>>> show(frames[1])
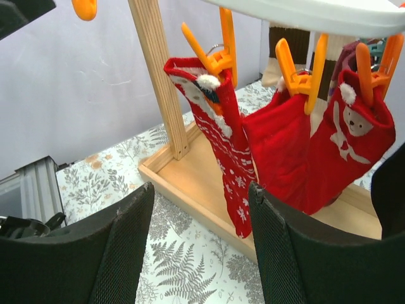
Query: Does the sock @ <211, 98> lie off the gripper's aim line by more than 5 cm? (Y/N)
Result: N
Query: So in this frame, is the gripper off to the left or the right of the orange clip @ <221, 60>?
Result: Left
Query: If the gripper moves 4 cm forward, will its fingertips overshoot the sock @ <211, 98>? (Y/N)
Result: N
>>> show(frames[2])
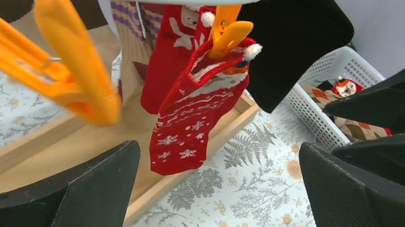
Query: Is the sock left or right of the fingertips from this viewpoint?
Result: Left
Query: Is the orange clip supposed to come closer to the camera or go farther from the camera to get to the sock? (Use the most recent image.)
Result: Farther
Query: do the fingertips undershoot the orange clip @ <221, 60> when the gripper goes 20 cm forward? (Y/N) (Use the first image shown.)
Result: N
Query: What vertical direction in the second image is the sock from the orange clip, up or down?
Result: Down
